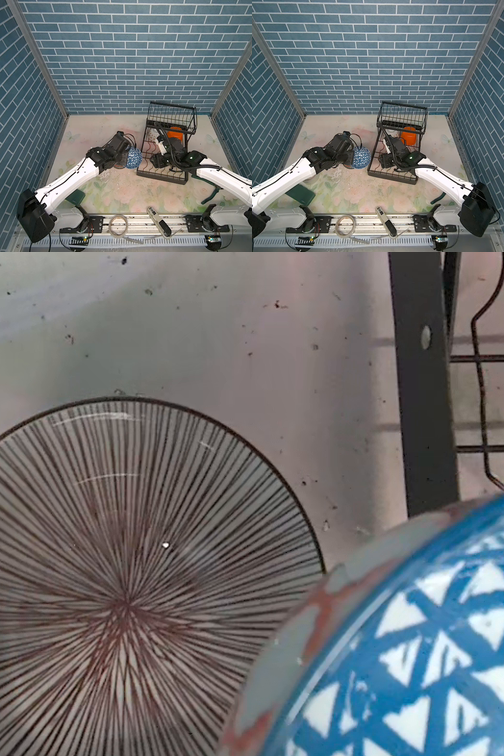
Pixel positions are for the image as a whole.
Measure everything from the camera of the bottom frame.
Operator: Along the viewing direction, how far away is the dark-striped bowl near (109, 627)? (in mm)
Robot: about 216 millimetres
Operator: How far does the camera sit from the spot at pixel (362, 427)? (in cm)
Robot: about 30.2 centimetres
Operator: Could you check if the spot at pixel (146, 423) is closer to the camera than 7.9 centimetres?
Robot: no
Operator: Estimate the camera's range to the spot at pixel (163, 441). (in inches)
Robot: about 7.5 inches
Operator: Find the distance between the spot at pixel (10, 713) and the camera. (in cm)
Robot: about 19.0 centimetres
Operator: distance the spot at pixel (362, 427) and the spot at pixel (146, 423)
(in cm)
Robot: about 14.2 centimetres
